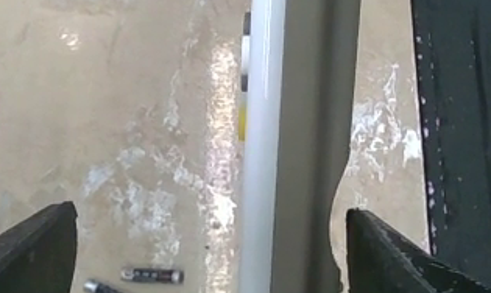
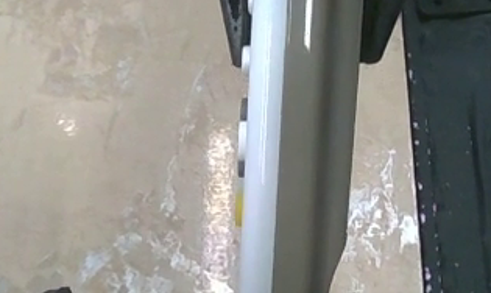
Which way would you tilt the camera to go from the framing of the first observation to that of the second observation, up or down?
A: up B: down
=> A
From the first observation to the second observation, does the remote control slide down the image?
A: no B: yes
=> B
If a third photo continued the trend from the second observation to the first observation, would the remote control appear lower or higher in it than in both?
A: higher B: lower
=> A
